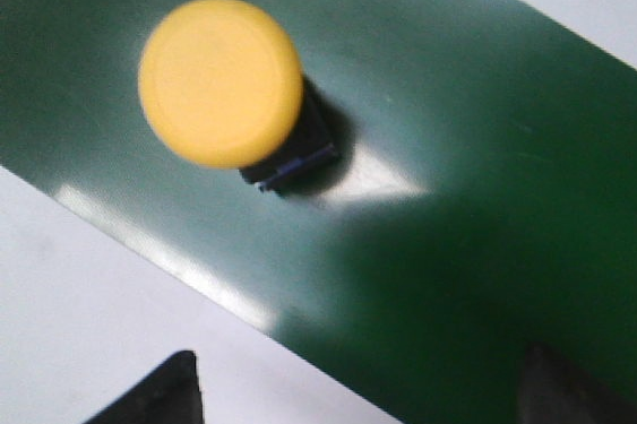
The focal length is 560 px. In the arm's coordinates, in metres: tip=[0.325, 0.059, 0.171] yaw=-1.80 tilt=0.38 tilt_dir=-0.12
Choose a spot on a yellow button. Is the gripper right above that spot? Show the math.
Yellow button: pixel (220, 70)
Going straight down, the gripper lands at: (380, 330)
Gap right in the picture ≈ -0.034 m
Gap up in the picture ≈ 0.071 m
Picture right, in the arm's axes = (cos(yaw), sin(yaw)) = (cos(-1.80), sin(-1.80)) = (-0.227, -0.974)
Picture up, in the arm's axes = (-sin(yaw), cos(yaw)) = (0.974, -0.227)
Move = gap right × picture right + gap up × picture up = -0.034 × (-0.227, -0.974) + 0.071 × (0.974, -0.227) = (0.077, 0.017) m
Target = tip + move = (0.325, 0.059) + (0.077, 0.017) = (0.402, 0.076) m
Distance to move = √(0.077² + 0.017²) = 0.079 m
Lined up (within 0.02 m)? 0.079 ≥ 0.02, so no
